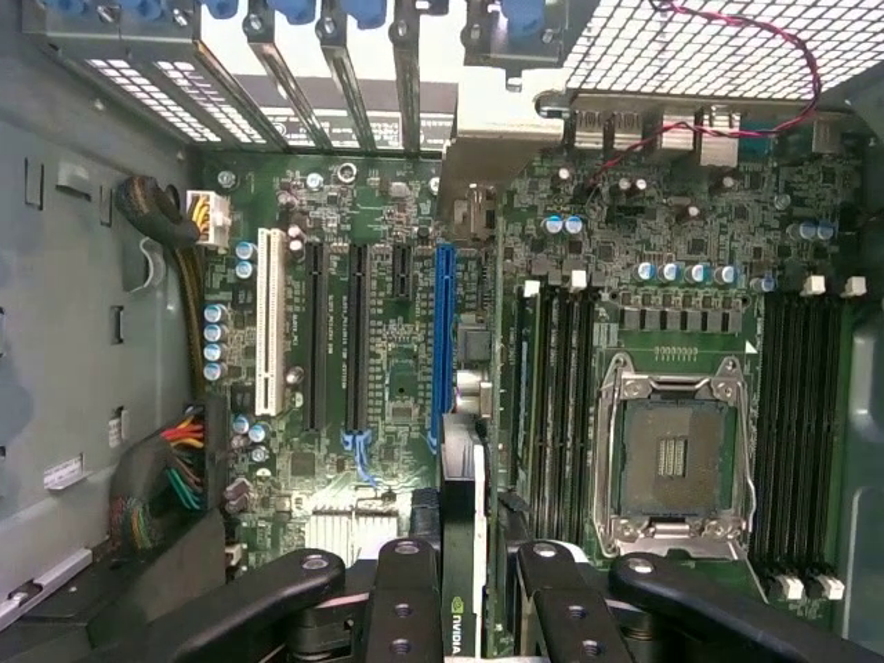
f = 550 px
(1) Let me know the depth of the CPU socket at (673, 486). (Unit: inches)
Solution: about 10.6in
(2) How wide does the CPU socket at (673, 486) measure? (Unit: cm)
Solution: about 7.9cm
